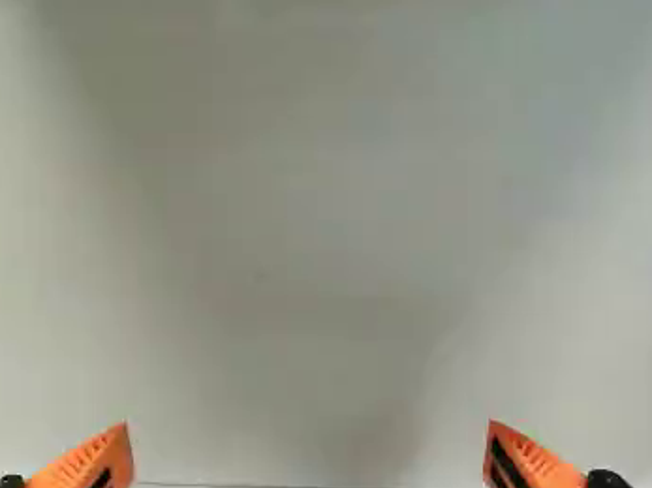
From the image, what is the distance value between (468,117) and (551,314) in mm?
125

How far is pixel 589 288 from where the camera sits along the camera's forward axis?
25.3 cm

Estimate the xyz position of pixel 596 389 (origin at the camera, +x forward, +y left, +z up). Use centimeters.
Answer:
(28.5, -17.5, -9.5)

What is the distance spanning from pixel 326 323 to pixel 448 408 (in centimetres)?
10.9

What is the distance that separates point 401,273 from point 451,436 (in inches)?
5.68

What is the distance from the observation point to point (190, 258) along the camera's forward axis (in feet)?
0.825

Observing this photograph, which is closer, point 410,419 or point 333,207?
point 333,207

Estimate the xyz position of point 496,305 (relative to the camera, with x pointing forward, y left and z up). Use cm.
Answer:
(25.9, -9.7, -3.6)

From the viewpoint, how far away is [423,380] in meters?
0.286

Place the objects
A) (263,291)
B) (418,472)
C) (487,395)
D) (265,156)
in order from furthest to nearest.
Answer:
(418,472) > (487,395) > (263,291) > (265,156)

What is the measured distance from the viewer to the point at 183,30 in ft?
0.672

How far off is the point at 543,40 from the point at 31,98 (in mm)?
225

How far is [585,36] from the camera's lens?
202 millimetres

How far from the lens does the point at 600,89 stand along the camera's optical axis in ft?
0.689

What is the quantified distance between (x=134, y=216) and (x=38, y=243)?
6.2 cm

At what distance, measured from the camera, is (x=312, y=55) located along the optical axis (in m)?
0.207

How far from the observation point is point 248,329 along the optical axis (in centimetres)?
27.3

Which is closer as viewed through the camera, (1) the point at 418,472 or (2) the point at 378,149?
(2) the point at 378,149

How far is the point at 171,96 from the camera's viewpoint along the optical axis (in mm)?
216

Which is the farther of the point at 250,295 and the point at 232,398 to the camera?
the point at 232,398

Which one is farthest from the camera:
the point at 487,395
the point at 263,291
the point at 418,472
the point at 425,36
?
the point at 418,472

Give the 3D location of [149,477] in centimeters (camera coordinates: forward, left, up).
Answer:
(34.4, 15.0, -19.7)

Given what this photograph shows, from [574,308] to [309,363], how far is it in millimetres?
159
